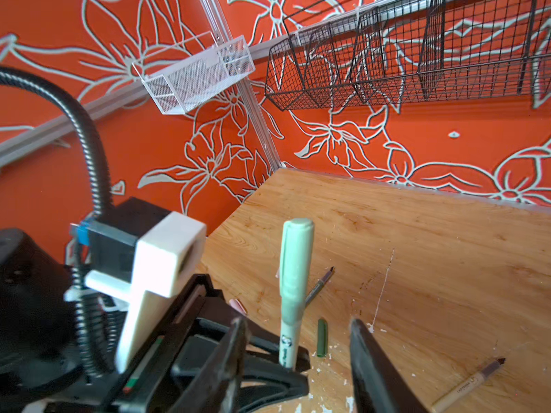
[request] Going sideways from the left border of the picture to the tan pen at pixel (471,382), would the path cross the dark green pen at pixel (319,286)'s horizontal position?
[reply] yes
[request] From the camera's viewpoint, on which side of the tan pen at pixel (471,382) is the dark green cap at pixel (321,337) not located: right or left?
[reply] right
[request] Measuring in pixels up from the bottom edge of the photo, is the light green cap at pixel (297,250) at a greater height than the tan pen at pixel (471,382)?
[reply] yes
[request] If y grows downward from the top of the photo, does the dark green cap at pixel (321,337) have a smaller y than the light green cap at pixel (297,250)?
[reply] no
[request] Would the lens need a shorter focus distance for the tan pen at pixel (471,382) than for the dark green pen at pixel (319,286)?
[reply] yes
